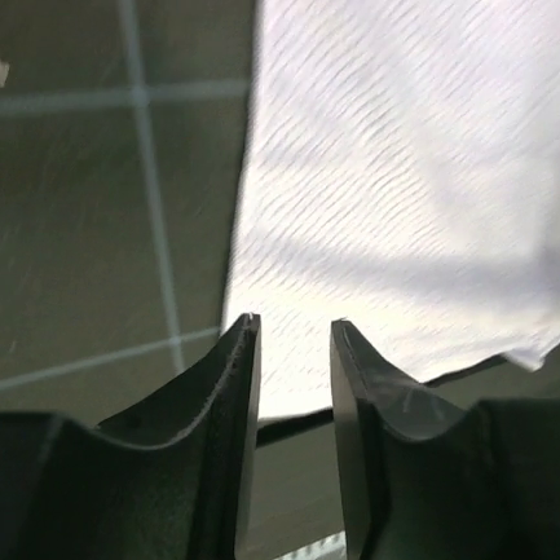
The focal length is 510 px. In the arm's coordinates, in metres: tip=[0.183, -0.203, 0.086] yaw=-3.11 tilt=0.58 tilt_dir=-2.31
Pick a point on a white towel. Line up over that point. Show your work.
White towel: at (448, 101)
Spot straight below the gripper: (216, 229)
Error right in the picture ~ 0.113 m
Error up in the picture ~ 0.045 m
Picture right, in the arm's axes = (cos(yaw), sin(yaw)) = (cos(-3.11), sin(-3.11)) = (-1.000, -0.032)
Picture up, in the arm's axes = (-sin(yaw), cos(yaw)) = (0.032, -1.000)
Move = error right * picture right + error up * picture up = 0.113 * (-1.000, -0.032) + 0.045 * (0.032, -1.000) = (-0.112, -0.049) m
Goal = tip + move = (0.183, -0.203) + (-0.112, -0.049) = (0.071, -0.252) m
Length of the move = sqrt((-0.112)**2 + (-0.049)**2) = 0.122 m
Lined up to begin with (within 0.02 m)? 0.122 >= 0.02, so no
